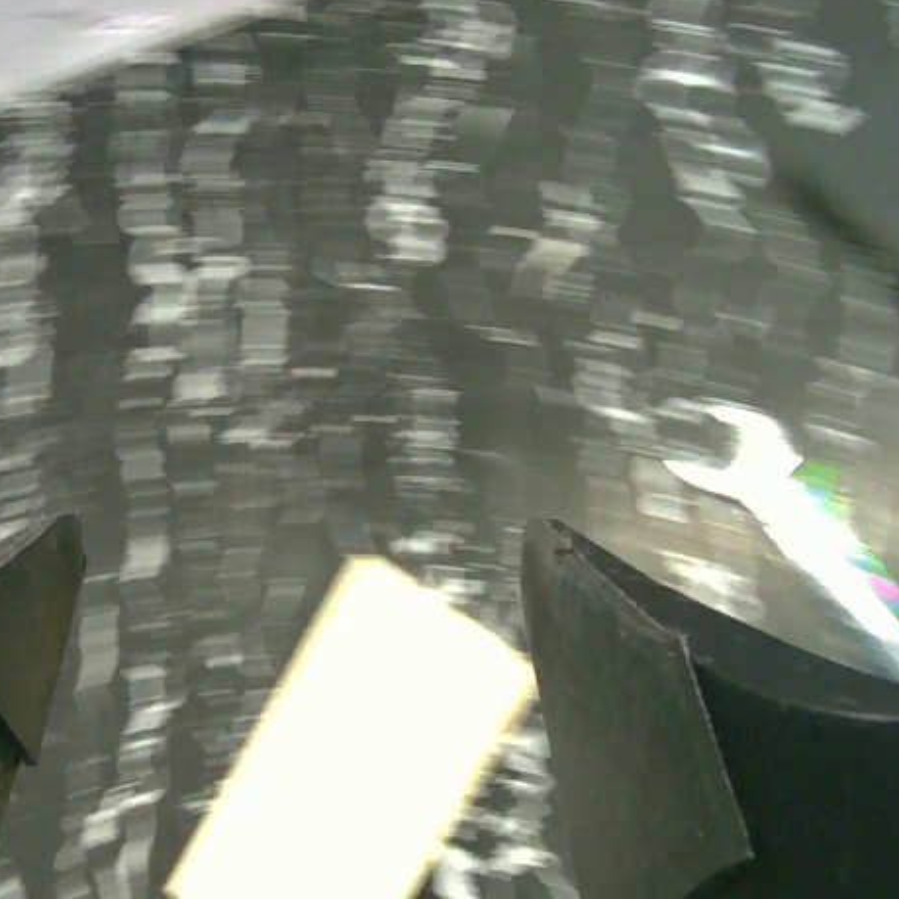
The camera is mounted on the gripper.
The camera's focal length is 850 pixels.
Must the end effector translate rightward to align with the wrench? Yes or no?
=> Yes.
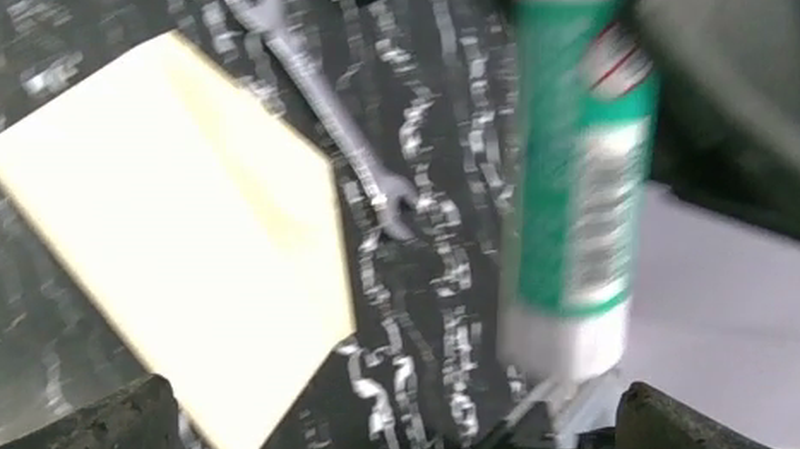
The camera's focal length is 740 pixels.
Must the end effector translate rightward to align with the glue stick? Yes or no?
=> Yes.
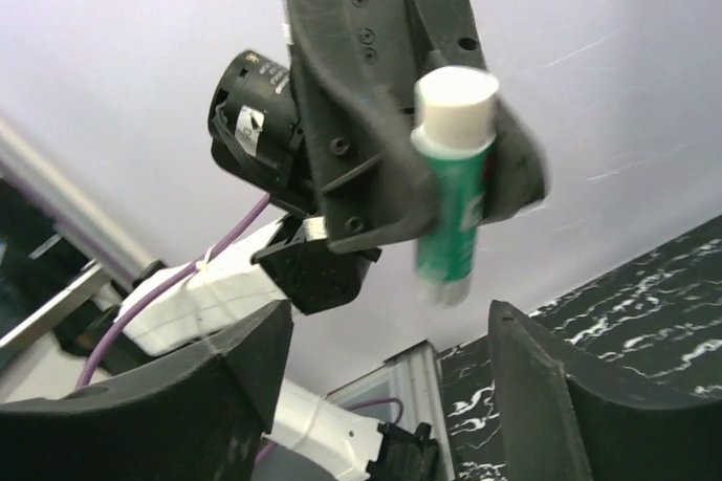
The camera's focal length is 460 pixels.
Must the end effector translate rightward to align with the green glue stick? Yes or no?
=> Yes.
